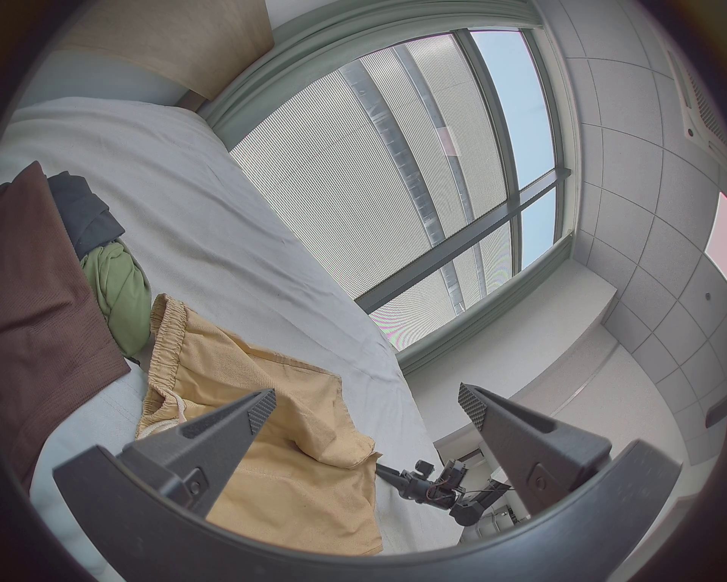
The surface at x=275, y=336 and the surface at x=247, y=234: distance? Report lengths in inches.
roughly 13.0 in
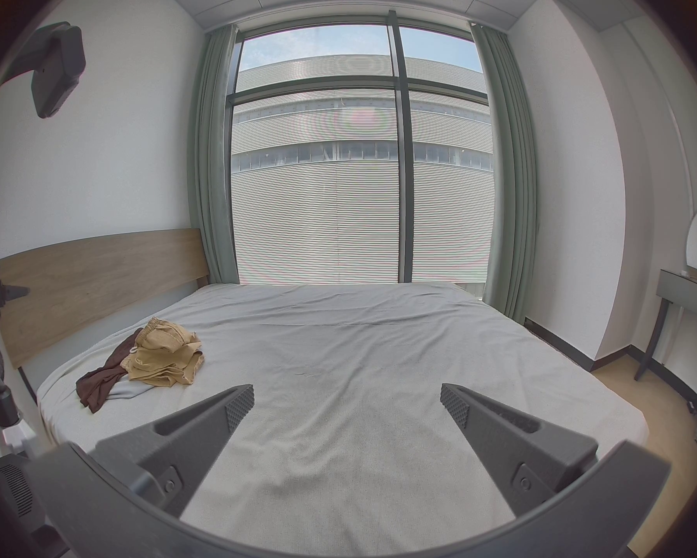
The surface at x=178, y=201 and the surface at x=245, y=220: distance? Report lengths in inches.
roughly 22.4 in
